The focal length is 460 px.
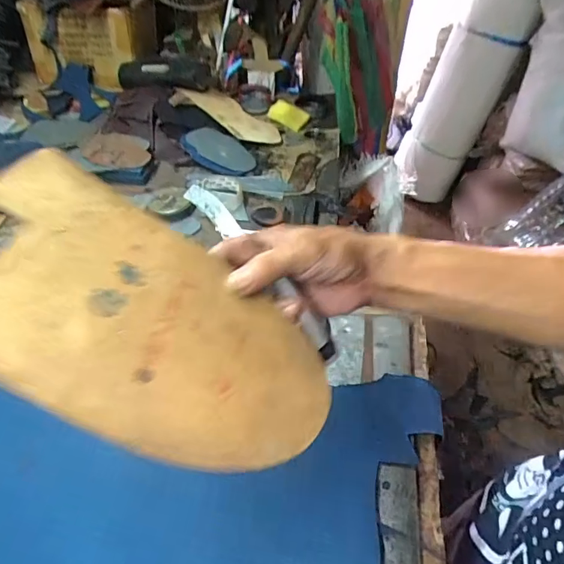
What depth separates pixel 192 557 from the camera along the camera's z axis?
403 millimetres

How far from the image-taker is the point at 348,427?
0.469m

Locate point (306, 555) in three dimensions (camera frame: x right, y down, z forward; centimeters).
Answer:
(2.2, 24.0, 40.7)

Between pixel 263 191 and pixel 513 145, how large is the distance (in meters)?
1.328

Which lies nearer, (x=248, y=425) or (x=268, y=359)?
(x=248, y=425)

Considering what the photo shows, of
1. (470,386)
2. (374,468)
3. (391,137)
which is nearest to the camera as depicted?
(374,468)

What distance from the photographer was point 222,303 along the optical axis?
1.045 ft

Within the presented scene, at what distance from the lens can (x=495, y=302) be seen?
35.6 cm

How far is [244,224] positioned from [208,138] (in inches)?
10.44

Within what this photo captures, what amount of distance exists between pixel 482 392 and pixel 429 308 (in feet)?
4.394

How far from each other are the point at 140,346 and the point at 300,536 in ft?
0.824

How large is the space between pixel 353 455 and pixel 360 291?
0.612ft

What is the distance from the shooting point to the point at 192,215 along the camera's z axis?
771 millimetres

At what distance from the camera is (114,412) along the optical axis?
0.264m

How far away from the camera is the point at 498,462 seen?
4.420 feet

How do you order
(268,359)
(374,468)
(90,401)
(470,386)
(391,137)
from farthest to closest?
1. (391,137)
2. (470,386)
3. (374,468)
4. (268,359)
5. (90,401)

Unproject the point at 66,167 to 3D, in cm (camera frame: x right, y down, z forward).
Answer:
(-15.3, -8.2, 33.0)

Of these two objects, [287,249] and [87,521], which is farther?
[87,521]

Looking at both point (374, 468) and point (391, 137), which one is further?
point (391, 137)

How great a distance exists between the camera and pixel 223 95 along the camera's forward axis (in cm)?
101.8

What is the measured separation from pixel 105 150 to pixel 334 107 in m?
0.506

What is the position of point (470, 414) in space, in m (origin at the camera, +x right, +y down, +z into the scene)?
(0.616, 0.435, 1.520)

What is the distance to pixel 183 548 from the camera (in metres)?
0.406
